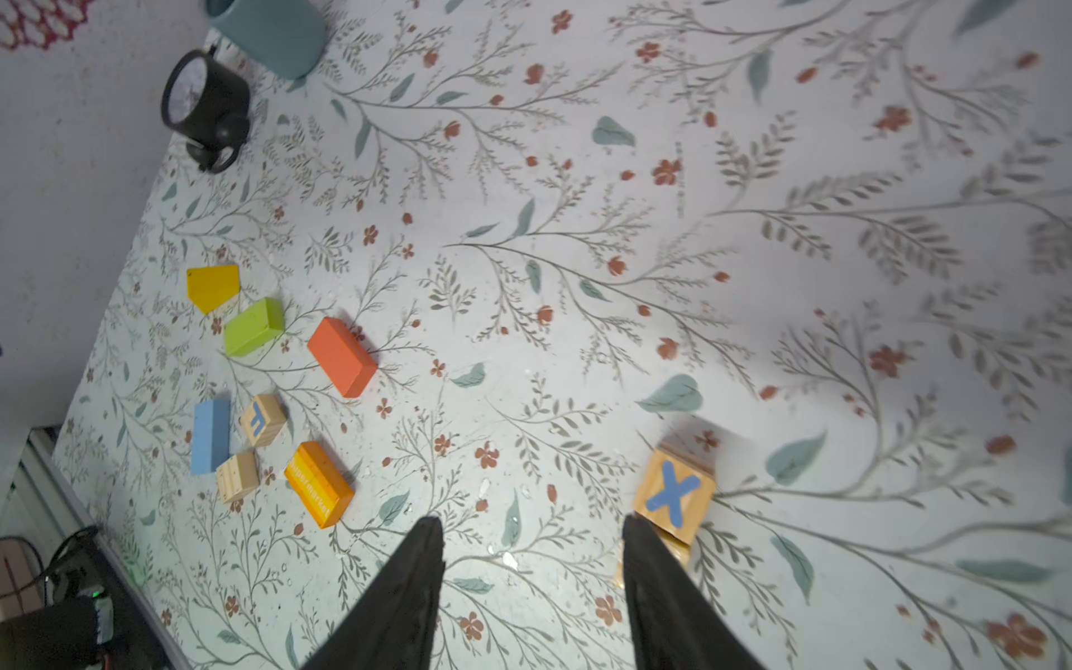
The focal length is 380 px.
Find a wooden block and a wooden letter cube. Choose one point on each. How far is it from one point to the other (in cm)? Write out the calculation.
Wooden block: pixel (348, 364), depth ≈ 28.5 cm
Wooden letter cube: pixel (262, 422), depth ≈ 31.3 cm
Difference across the image ≈ 9.8 cm
Depth difference = 31.3 − 28.5 = 2.8 cm
Straight-line distance = √(difference across the image² + depth difference²) = √(9.8² + 2.8²) = 10.2 cm
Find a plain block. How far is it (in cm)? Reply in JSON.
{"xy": [210, 448], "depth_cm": 33.4}
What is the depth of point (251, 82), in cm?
42.4
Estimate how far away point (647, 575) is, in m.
0.075
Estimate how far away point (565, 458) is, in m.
0.226
